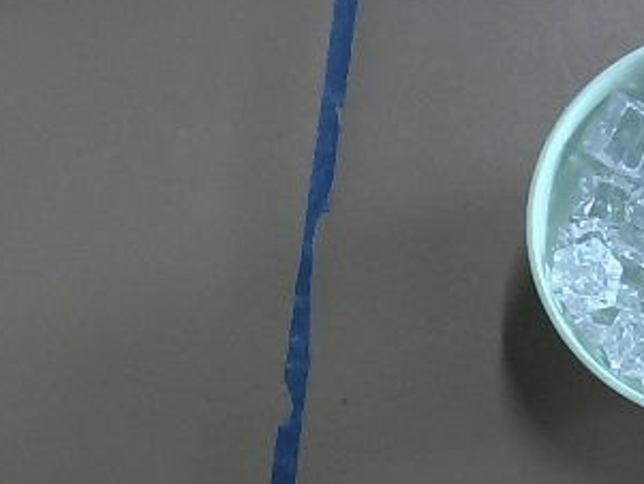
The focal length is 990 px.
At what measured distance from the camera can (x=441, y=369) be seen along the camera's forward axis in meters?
0.384

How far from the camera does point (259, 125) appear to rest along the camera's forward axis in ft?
1.385

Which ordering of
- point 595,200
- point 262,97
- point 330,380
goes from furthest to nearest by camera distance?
point 262,97, point 330,380, point 595,200

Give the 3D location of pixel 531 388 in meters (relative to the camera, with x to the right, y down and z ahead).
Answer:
(0.081, 0.056, 0.375)

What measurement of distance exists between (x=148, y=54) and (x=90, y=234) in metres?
0.081

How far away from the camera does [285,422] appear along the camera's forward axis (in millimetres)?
391

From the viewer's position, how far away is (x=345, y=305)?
1.303 ft

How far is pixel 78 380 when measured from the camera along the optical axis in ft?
1.354

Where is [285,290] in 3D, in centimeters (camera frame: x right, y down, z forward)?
(-1.5, 2.0, 40.4)

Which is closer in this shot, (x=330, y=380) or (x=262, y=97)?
(x=330, y=380)

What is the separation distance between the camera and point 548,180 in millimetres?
343

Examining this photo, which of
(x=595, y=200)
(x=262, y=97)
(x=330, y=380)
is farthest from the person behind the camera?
(x=262, y=97)

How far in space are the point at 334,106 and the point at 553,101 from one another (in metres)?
0.089

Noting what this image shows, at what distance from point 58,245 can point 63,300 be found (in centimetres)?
2.4

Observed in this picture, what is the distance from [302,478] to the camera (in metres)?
0.385

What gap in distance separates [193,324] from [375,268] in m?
0.078

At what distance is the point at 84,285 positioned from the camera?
1.383 ft

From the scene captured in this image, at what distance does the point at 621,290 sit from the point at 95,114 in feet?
0.767

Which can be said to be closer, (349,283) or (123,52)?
(349,283)

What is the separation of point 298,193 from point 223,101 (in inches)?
2.05

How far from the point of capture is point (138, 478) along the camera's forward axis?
39.8 cm

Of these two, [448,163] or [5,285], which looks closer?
[448,163]

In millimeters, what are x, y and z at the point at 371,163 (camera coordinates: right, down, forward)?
(20, -32, 409)
